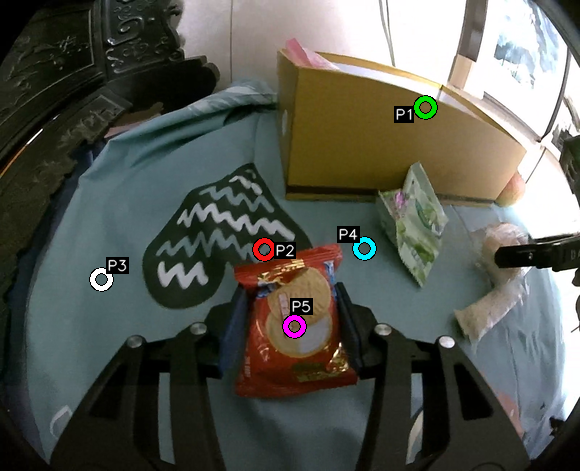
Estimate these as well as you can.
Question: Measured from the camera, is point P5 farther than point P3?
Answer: no

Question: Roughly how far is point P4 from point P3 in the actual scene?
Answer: about 0.226 m

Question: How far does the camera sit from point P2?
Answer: about 0.167 m

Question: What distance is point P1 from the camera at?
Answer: about 0.132 m

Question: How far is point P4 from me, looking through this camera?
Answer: about 0.178 m

